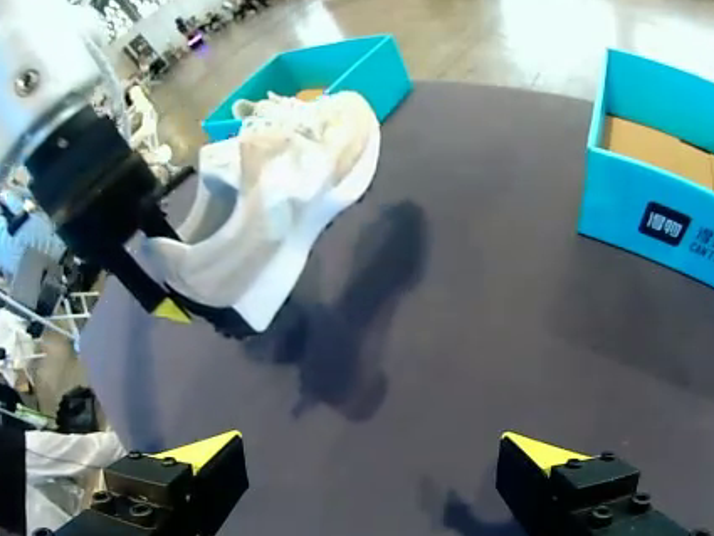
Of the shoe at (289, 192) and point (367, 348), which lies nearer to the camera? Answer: Pretty sure it's the shoe at (289, 192).
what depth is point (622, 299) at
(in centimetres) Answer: Close to 32.5 cm.
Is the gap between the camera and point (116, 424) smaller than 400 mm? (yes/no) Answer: No.
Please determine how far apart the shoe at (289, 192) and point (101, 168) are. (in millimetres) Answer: 151 mm
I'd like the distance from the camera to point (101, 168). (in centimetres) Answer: Looks like 16.7 cm.
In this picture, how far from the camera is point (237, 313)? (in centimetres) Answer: Somewhere near 27.6 cm.
